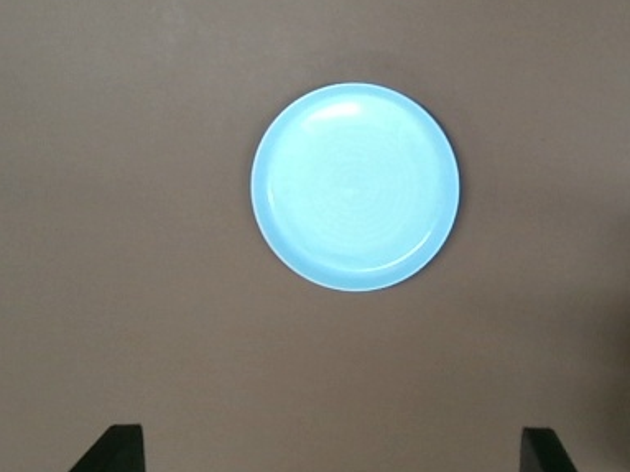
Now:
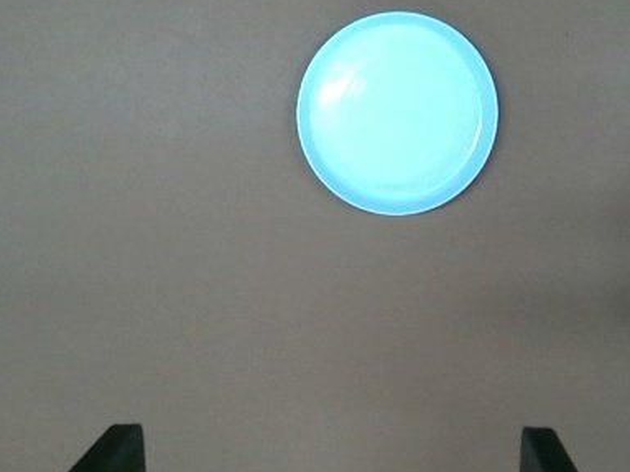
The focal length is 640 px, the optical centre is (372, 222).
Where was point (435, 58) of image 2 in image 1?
[405, 137]
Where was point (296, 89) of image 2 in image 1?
[258, 139]
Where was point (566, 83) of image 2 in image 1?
[534, 187]
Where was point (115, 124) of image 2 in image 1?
[65, 137]
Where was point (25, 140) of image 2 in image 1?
out of view
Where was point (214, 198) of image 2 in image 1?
[155, 232]
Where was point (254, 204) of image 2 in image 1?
[194, 247]
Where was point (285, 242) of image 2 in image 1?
[220, 291]
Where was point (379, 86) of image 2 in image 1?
[343, 154]
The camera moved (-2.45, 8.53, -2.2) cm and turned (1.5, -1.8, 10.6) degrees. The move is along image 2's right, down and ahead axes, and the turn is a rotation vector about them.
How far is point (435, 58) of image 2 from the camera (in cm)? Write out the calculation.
In image 1: (405, 137)
Lens distortion: small
With the camera's turn undone = (405, 137) rotated by (-1.5, 1.8, -10.6) degrees = (410, 147)
Shift in y = 147 - 58 = 89 px
Pixels from centre = 147 - 222 = -75 px
Depth = (focal length × move down - pixels from centre × move ahead) / shift = (640 × 8.53 - (-75) × (-2.2)) / 89 = (5459.2 - 165) / 89 = 5294.2 / 89 = 59.5 cm
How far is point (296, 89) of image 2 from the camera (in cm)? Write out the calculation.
In image 1: (258, 139)
Lens distortion: small
With the camera's turn undone = (258, 139) rotated by (-1.5, 1.8, -10.6) degrees = (267, 177)
Shift in y = 177 - 89 = 88 px
Pixels from centre = 177 - 222 = -45 px
Depth = (focal length × move down - pixels from centre × move ahead) / shift = (640 × 8.53 - (-45) × (-2.2)) / 88 = (5459.2 - 99) / 88 = 5360.2 / 88 = 60.9 cm
